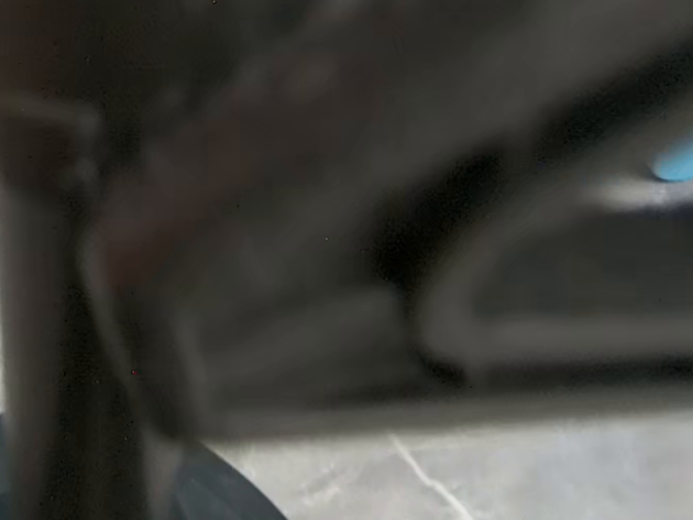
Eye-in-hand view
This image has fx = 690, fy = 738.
Find the depth of the spot at (450, 493). Give it in centimetres.
Roughly 19.4 centimeters.
How far is it from the spot at (326, 477) over to the spot at (334, 500) in centimetres?
Just about 0.5 centimeters.
Estimate the distance from the camera to the spot at (460, 469). Give it in centimetres.
The camera is 19.9 centimeters from the spot at (460, 469).
Need depth of the spot at (326, 477) from the camera. Give it in centimetres.
18.3 centimeters or so.
